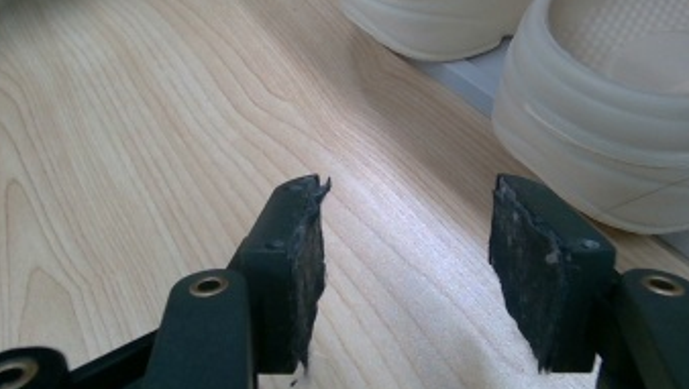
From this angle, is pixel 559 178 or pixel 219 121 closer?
pixel 559 178

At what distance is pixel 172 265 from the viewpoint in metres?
0.180

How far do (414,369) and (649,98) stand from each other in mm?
102

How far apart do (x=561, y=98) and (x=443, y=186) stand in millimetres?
67

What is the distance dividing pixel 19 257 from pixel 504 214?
0.664ft

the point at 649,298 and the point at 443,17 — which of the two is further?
the point at 443,17

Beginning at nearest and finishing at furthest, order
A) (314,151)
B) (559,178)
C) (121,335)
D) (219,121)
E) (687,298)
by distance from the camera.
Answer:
(687,298)
(559,178)
(121,335)
(314,151)
(219,121)

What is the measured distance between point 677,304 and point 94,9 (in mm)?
344

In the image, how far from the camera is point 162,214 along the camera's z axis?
0.194 m

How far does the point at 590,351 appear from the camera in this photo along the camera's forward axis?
74mm

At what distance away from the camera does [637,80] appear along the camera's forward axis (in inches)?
5.27

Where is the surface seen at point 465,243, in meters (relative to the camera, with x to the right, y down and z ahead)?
(0.045, 0.018, 0.161)

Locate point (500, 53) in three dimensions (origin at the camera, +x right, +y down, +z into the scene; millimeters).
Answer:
(70, -63, 192)

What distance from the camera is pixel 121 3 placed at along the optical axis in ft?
0.964

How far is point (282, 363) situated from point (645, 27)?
6.12 inches

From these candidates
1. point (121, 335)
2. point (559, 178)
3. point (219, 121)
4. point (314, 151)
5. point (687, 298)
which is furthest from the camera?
point (219, 121)

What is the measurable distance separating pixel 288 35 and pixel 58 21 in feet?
0.540

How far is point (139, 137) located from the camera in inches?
8.78

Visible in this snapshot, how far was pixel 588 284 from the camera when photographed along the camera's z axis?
70 millimetres

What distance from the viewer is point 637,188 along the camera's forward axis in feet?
0.381

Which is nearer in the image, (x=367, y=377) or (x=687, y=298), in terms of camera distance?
(x=687, y=298)

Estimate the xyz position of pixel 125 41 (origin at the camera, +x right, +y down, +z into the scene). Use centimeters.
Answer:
(-13.0, -9.1, 27.0)

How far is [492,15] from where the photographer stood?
0.580 feet
